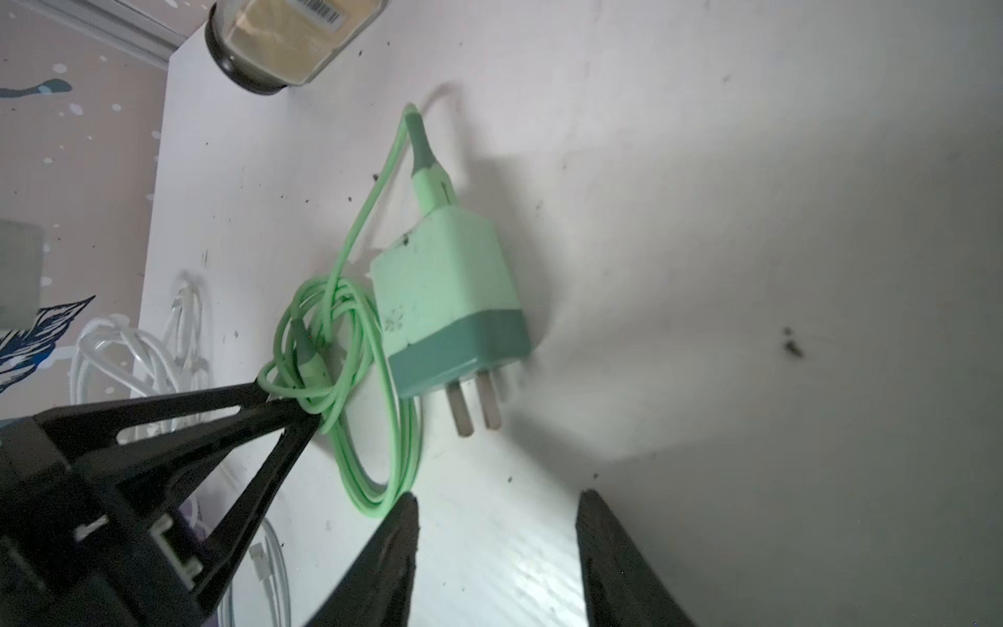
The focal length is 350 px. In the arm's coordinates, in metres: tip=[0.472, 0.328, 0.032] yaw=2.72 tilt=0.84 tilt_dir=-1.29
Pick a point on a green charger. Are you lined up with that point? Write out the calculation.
Green charger: pixel (447, 301)
Spot straight below the gripper: (530, 488)
Offset right in the image: about -0.007 m
Offset up in the image: about 0.052 m
Image right, in the arm's axes = (cos(yaw), sin(yaw)) = (cos(2.72), sin(2.72)) = (-0.912, 0.409)
Image up, in the arm's axes = (-sin(yaw), cos(yaw)) = (-0.409, -0.912)
Move = offset right * image right + offset up * image up = -0.007 * (-0.912, 0.409) + 0.052 * (-0.409, -0.912) = (-0.015, -0.050) m
Goal = tip + move = (0.472, 0.328) + (-0.015, -0.050) = (0.457, 0.278) m
Length of the move = sqrt((-0.015)^2 + (-0.050)^2) = 0.052 m
Lined up (within 0.02 m)? 0.052 >= 0.02, so no
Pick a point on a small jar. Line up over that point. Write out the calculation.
Small jar: pixel (273, 42)
Spot straight below the gripper: (530, 488)
Offset right in the image: about -0.124 m
Offset up in the image: about 0.186 m
Image right, in the arm's axes = (cos(yaw), sin(yaw)) = (cos(2.72), sin(2.72)) = (-0.912, 0.409)
Image up, in the arm's axes = (-sin(yaw), cos(yaw)) = (-0.409, -0.912)
Move = offset right * image right + offset up * image up = -0.124 * (-0.912, 0.409) + 0.186 * (-0.409, -0.912) = (0.037, -0.220) m
Goal = tip + move = (0.472, 0.328) + (0.037, -0.220) = (0.509, 0.108) m
Length of the move = sqrt(0.037^2 + (-0.220)^2) = 0.223 m
Lined up before the move (within 0.02 m)? 0.223 >= 0.02, so no
